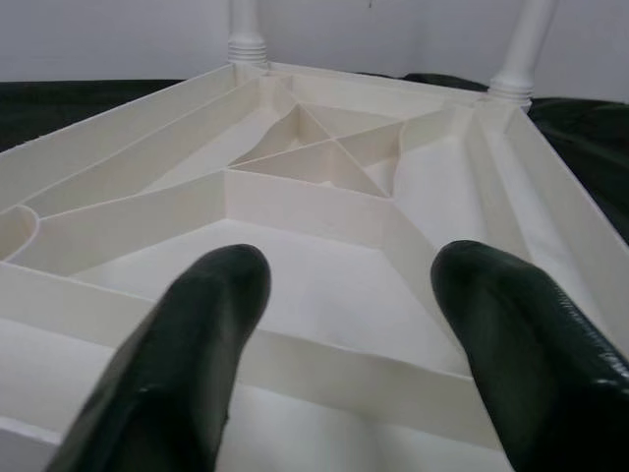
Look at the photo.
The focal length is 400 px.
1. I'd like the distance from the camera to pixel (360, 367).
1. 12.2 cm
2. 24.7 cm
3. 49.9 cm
1
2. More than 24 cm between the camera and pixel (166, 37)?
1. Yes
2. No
1
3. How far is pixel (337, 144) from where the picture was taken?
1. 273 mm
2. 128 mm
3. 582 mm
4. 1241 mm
1
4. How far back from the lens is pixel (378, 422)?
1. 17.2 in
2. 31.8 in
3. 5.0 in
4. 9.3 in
3
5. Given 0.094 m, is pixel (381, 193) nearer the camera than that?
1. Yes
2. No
2
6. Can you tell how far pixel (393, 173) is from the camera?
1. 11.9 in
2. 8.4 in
1
